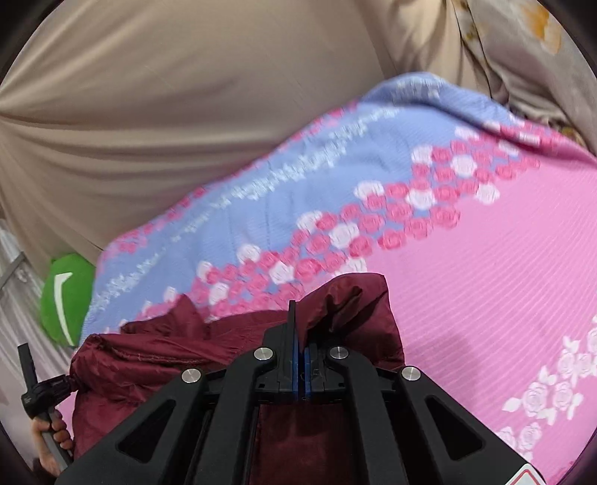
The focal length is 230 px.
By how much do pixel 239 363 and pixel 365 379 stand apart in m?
0.043

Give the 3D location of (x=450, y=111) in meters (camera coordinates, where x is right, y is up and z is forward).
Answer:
(0.266, 0.244, 0.286)

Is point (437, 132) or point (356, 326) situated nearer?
point (356, 326)

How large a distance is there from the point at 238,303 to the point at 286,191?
19.9cm

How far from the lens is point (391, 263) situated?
0.740 feet

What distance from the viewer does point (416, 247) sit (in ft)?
0.729

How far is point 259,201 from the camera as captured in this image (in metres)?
0.391

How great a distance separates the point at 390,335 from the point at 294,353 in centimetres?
4.6

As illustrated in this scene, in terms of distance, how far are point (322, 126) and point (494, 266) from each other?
43.3 cm

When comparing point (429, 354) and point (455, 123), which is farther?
point (455, 123)

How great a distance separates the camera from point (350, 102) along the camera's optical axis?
45.7cm

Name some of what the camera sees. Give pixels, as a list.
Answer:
- jacket [156, 346]
- green cushion [65, 294]
- cover [503, 280]

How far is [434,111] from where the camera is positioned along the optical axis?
0.301 meters

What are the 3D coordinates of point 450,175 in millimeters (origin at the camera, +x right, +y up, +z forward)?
(200, 99, 246)

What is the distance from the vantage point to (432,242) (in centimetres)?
21.6

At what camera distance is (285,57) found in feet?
1.149

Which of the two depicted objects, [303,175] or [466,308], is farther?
[303,175]

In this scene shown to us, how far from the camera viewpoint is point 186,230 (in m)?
0.460
